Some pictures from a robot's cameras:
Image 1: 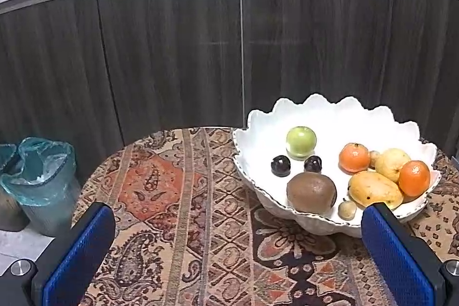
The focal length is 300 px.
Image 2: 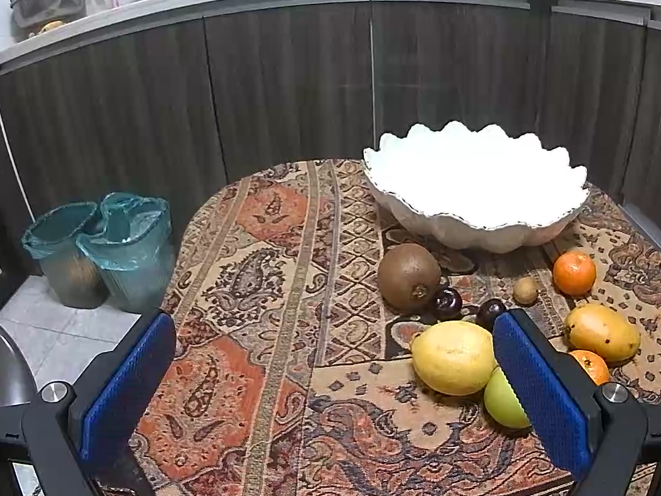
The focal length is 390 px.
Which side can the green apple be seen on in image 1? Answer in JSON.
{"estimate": "right"}

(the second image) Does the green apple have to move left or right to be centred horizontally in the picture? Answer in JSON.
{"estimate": "left"}

